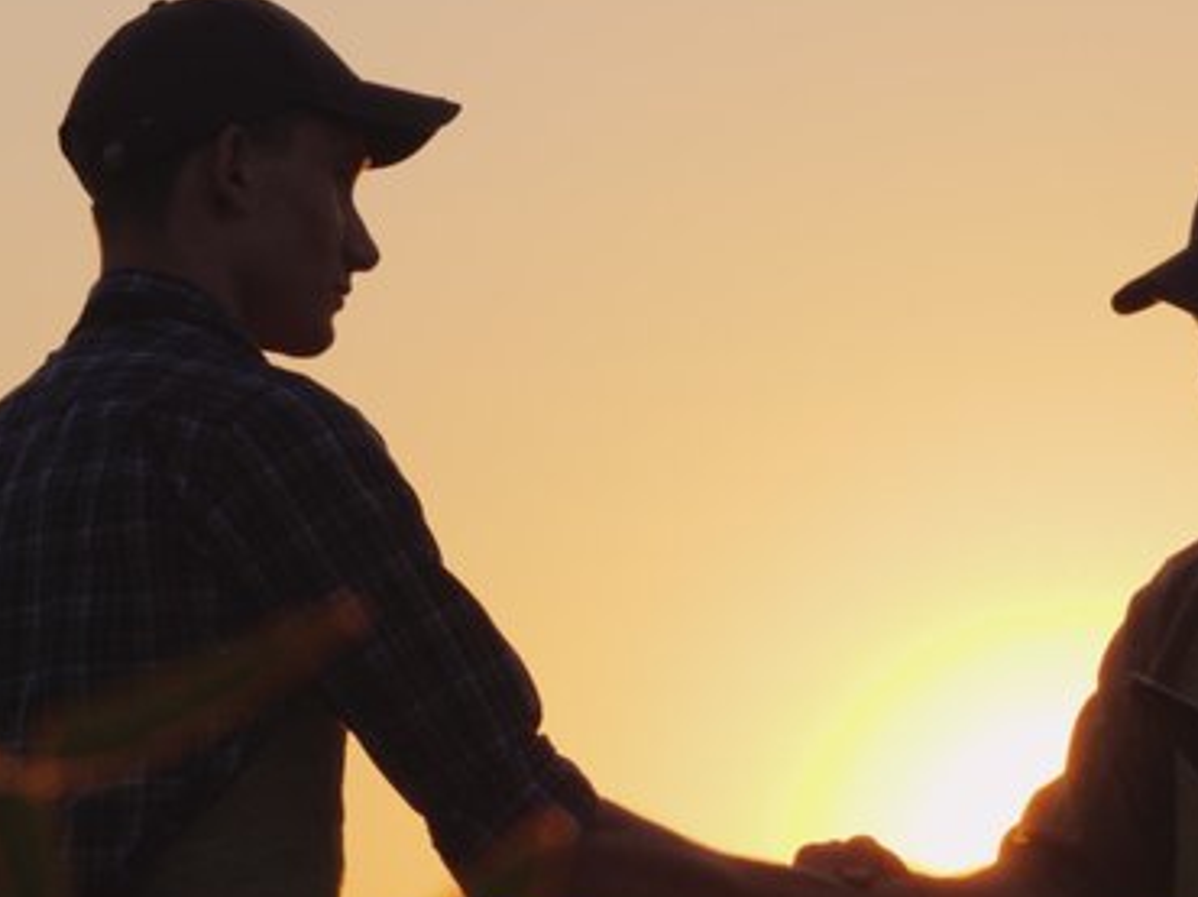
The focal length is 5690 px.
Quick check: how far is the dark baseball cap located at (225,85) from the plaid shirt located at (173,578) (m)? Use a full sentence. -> A straight line from the dark baseball cap located at (225,85) to the plaid shirt located at (173,578) would be 0.45 m long.
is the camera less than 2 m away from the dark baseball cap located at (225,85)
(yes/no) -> No.
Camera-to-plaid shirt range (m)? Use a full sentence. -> The camera is separated from the plaid shirt by 4.09 m.
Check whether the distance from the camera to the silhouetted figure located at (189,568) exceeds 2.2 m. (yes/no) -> Yes.
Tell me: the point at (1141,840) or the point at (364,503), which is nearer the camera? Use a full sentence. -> Comparing the point at (1141,840) with the point at (364,503), the nearer to the camera is the point at (364,503).
